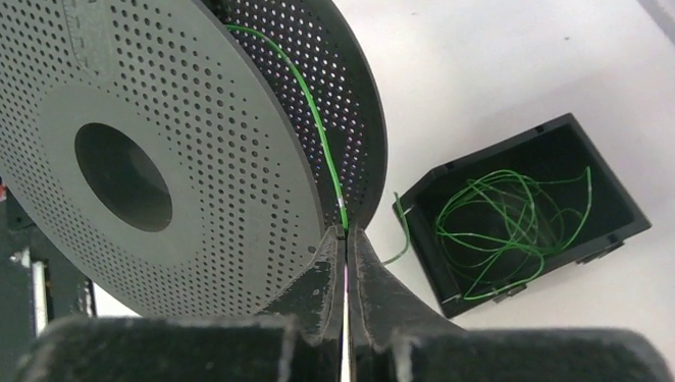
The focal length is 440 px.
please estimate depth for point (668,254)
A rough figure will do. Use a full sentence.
The camera's distance to point (668,254) comes out to 407 mm.
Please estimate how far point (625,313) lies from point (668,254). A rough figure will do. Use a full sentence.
The estimated distance from point (668,254) to point (625,313) is 75 mm.
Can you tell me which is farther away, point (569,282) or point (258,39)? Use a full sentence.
Comparing how far point (569,282) and point (258,39) are from the camera, the farther is point (569,282).
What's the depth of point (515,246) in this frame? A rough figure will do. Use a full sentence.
From where the picture was taken, point (515,246) is about 389 mm away.
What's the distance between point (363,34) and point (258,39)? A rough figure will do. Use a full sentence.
The 3D distance between point (363,34) and point (258,39) comes to 382 mm.
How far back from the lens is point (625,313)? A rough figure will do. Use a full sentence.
The depth of point (625,313) is 393 mm.
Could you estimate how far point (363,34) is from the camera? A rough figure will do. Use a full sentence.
Along the camera's viewing axis, point (363,34) is 549 mm out.
